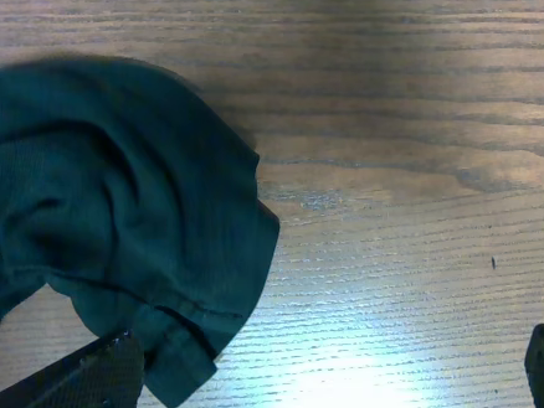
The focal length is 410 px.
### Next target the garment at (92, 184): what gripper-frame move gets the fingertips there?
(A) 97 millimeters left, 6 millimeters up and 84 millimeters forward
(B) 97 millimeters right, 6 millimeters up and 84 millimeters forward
(A) 97 millimeters left, 6 millimeters up and 84 millimeters forward

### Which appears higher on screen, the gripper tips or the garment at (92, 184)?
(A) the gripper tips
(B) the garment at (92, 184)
(B) the garment at (92, 184)

